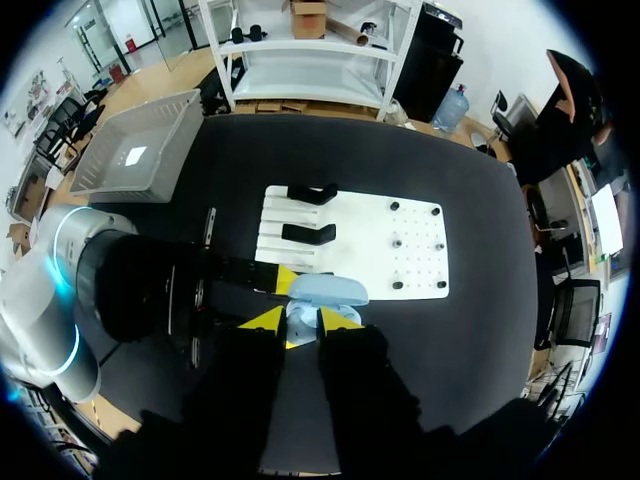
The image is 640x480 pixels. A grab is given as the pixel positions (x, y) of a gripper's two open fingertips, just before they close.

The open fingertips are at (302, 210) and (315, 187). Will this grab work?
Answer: Yes

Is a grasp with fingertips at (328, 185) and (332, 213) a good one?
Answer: Yes

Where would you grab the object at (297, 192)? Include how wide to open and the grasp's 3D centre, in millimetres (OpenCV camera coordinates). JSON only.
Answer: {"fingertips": [[310, 210], [312, 185]], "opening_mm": 41, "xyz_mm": [5, -51, 302]}

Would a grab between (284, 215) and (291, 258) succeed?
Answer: Yes

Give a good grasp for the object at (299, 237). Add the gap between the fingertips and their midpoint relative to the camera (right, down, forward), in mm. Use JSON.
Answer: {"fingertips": [[306, 252], [308, 222]], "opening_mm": 42, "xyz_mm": [0, 6, 285]}

